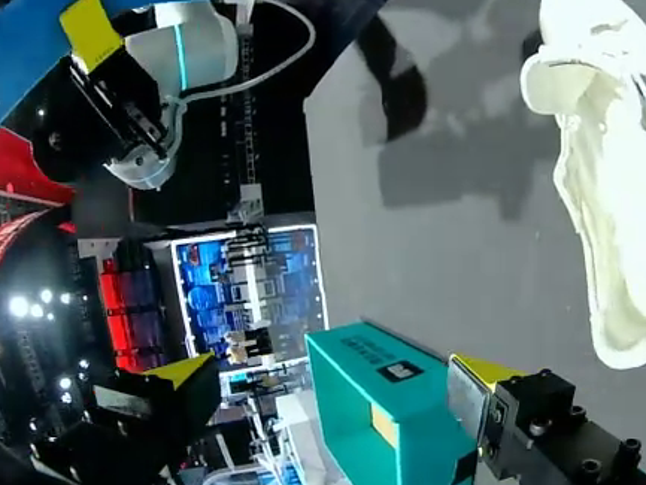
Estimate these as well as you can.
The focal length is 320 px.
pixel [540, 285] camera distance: 27 cm
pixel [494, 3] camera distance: 24 cm
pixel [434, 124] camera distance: 39 cm
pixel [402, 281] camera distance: 53 cm
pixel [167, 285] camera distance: 543 cm
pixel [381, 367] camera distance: 45 cm
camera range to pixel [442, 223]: 41 cm
